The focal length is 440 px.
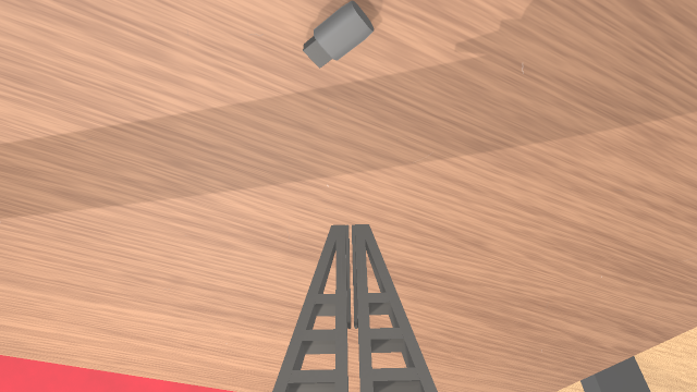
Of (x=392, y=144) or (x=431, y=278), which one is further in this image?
(x=431, y=278)

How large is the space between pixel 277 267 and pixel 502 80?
21.7 cm

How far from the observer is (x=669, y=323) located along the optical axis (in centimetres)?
43.0

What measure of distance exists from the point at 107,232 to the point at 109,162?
0.237 feet

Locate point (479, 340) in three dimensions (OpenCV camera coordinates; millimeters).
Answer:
(133, 146, 450)

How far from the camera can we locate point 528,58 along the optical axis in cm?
22.4

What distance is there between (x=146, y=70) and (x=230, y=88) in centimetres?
4.2

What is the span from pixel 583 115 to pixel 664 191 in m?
0.099

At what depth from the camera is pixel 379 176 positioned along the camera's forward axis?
283mm

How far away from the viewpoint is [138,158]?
26.9 cm

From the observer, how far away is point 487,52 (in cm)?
22.2

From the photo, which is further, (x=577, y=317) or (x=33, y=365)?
(x=33, y=365)

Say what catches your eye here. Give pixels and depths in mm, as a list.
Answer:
- plug (338, 34): 202 mm

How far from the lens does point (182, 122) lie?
25.0cm

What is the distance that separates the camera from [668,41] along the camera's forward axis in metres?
0.219

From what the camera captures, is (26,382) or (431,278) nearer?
(431,278)

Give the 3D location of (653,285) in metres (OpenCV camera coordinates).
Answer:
(0.261, 0.077, 0.380)

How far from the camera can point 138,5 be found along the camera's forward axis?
0.666 ft
